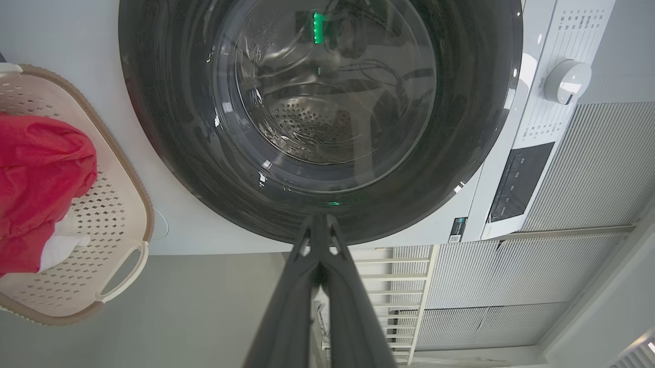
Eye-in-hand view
When you look at this picture and think about how far things are from the camera, which would you say is nearer, the white dial at (565,81) or the dark control panel at (519,181)? Reply in plain English.
Looking at the white dial at (565,81) and the dark control panel at (519,181), the camera sits closer to the white dial.
Q: distance between the dark control panel at (519,181) and pixel (530,105)? Reply in plain English.
The distance of the dark control panel at (519,181) from pixel (530,105) is about 5.5 inches.
For pixel (234,313) and pixel (341,45), whose distance to the camera is larger? Reply in plain English.
Between pixel (234,313) and pixel (341,45), the more distant from the lens is pixel (234,313).
Let me know whether pixel (64,225) is farther from the camera than 6 inches. (yes/no)
yes
How far is pixel (459,123) from where the picture was taken? Reply in plain English.
In this image, the depth of pixel (459,123) is roughly 13.2 inches.
how far is it the white dial at (565,81) to pixel (472,168)
Reply in plain English.
distance from the white dial at (565,81) to pixel (472,168) is roughly 6.5 inches
